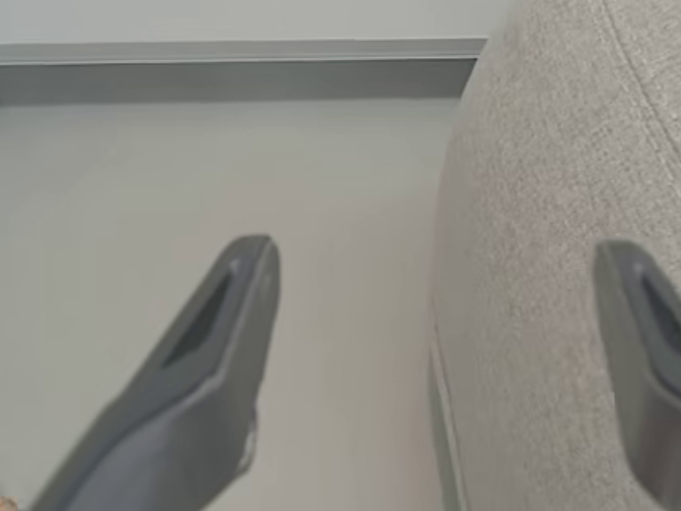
Input: Need to know the nearer one: the spot at pixel <81, 73> or the spot at pixel <70, 23>.
Output: the spot at pixel <70, 23>
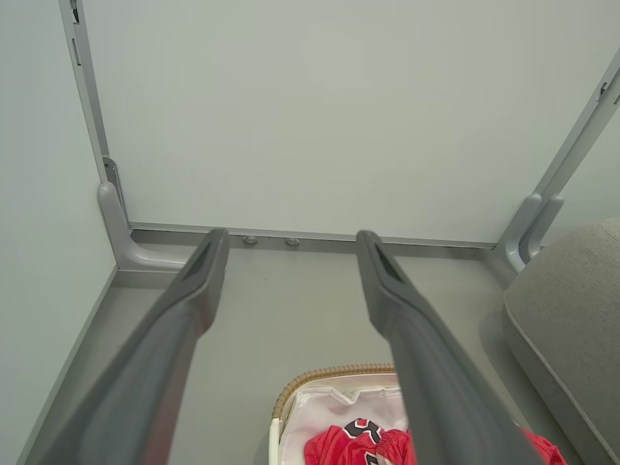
Input: Need to know the nearer one: the spot at pixel <81, 111> or the spot at pixel <157, 92>.
Output: the spot at pixel <81, 111>
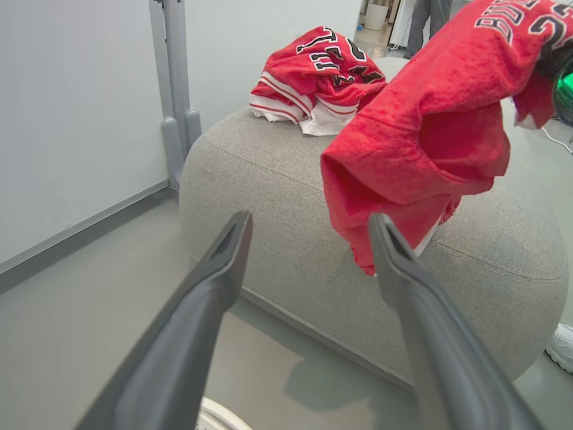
Input: Need to know the nearer one: the spot at pixel <245, 182> or the spot at pixel <554, 372>.
Output: the spot at pixel <245, 182>
